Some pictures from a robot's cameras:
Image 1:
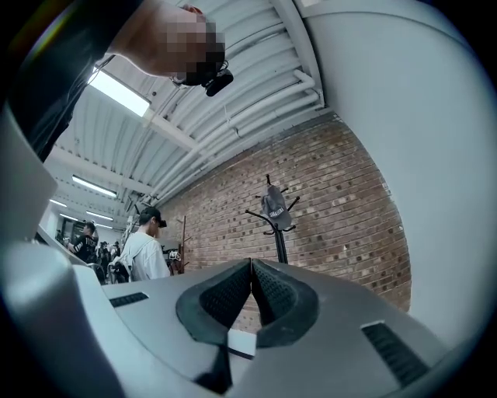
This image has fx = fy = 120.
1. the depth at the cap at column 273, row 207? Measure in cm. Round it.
64cm or so.
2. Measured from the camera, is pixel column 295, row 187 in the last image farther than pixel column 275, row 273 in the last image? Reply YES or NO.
YES
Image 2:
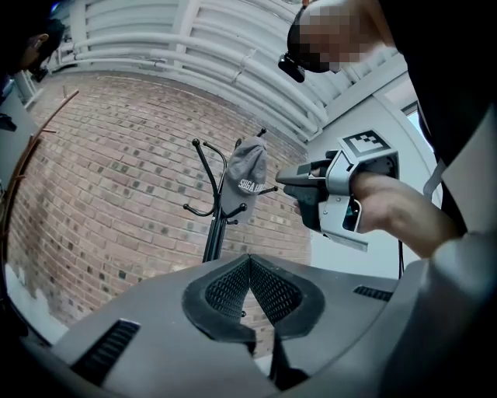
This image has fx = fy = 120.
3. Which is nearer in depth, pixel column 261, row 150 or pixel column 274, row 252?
That's pixel column 261, row 150.
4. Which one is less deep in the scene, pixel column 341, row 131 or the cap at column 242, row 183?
The closer one is the cap at column 242, row 183.
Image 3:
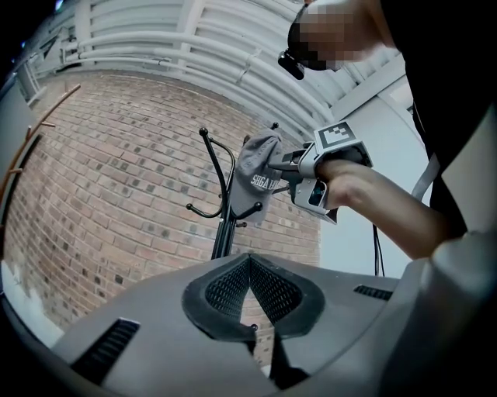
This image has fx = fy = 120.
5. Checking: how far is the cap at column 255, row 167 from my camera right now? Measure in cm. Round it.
Around 27cm.
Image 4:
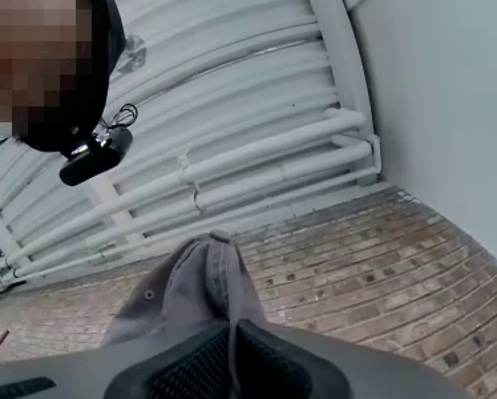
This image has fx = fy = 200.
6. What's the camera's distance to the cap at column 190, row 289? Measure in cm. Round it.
It's roughly 11cm from the lens.
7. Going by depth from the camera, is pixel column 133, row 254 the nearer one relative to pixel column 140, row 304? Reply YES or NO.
NO
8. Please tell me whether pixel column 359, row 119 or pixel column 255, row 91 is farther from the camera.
pixel column 255, row 91
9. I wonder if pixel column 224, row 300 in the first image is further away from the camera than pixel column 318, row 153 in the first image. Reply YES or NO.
NO
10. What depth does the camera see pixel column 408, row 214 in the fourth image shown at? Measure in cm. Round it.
Somewhere near 85cm.
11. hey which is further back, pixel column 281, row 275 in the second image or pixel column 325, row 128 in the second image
I think pixel column 325, row 128 in the second image.
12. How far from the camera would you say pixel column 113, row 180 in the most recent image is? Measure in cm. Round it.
That's 138cm.
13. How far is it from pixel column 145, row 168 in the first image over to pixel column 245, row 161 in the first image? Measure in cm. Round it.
About 224cm, straight-line.
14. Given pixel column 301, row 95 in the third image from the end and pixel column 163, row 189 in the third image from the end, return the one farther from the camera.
Pixel column 301, row 95 in the third image from the end, by depth.
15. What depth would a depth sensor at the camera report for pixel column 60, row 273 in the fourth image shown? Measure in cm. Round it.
I'd say 126cm.
